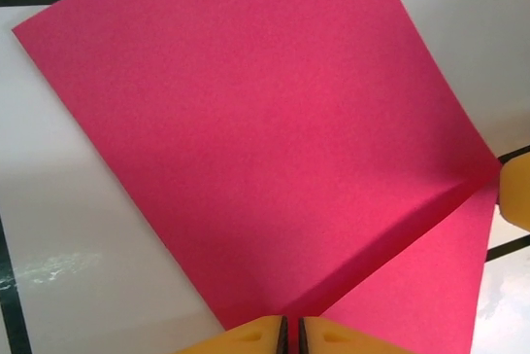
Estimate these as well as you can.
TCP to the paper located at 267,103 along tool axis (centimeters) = 4.2
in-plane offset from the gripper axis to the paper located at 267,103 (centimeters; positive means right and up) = [-0.8, 4.6]
